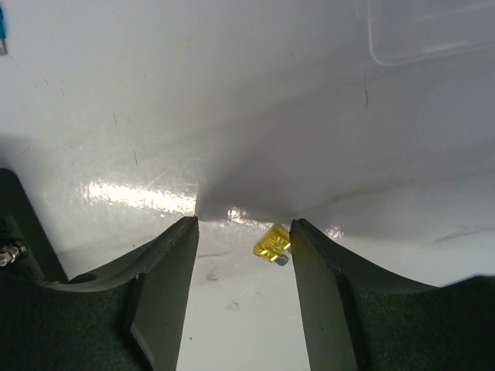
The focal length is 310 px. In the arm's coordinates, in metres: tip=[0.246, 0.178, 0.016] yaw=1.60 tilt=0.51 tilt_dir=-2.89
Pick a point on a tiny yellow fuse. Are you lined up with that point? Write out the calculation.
Tiny yellow fuse: at (272, 246)
Where the gripper would land: (239, 219)
Offset right in the picture: about 0.017 m
Offset up in the picture: about -0.014 m
Picture right, in the arm's axes = (cos(yaw), sin(yaw)) = (cos(1.60), sin(1.60)) = (-0.029, 1.000)
Picture up, in the arm's axes = (-sin(yaw), cos(yaw)) = (-1.000, -0.029)
Move = offset right * picture right + offset up * picture up = 0.017 * (-0.029, 1.000) + (-0.014) * (-1.000, -0.029) = (0.014, 0.017) m
Target = tip + move = (0.246, 0.178) + (0.014, 0.017) = (0.260, 0.195) m
Length of the move = sqrt(0.014^2 + 0.017^2) = 0.022 m
Lined up (within 0.02 m)? 0.022 >= 0.02, so no
